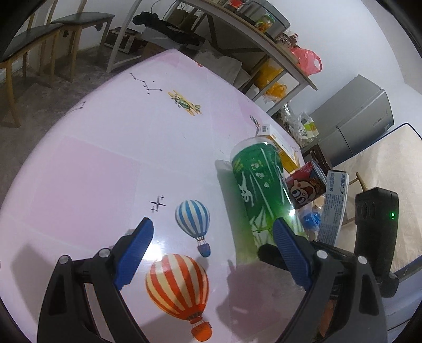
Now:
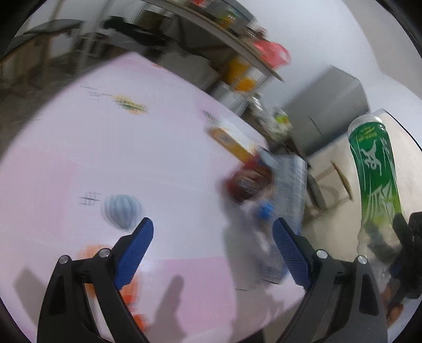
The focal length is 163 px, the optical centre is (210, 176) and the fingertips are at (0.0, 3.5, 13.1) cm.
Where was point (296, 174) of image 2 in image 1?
[344, 188]
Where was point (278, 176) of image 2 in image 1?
[328, 189]
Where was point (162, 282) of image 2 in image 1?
[224, 289]
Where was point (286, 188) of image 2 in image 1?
[334, 200]
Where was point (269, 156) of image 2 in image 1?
[318, 169]
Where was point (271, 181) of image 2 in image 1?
[319, 193]
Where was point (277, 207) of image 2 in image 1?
[326, 218]
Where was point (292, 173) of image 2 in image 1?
[339, 187]
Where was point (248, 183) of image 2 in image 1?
[300, 193]
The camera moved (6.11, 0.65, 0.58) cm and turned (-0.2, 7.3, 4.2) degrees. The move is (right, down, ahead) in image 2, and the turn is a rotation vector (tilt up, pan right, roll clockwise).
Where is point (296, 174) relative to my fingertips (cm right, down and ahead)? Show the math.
Same point in image 1: (344, 188)
Lens distortion: too large to triangulate
Depth ≈ 20.8 cm
Right of the camera ≈ 12.2 cm
Down from the camera ≈ -0.3 cm
Offset = (right, down, depth) − fingertips = (12.2, -0.3, 20.8) − (0.0, 3.5, 13.1) = (12.2, -3.8, 7.7) cm
Is that point where the fingertips would close? no
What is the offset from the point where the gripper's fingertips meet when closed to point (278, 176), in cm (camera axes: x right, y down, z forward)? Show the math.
Same point in image 1: (328, 189)
Lens distortion: too large to triangulate
Depth ≈ 22.5 cm
Right of the camera ≈ 10.1 cm
Down from the camera ≈ 0.0 cm
Offset = (right, down, depth) − fingertips = (10.1, 0.0, 22.5) − (0.0, 3.5, 13.1) = (10.1, -3.5, 9.4) cm
Is that point where the fingertips would close? no
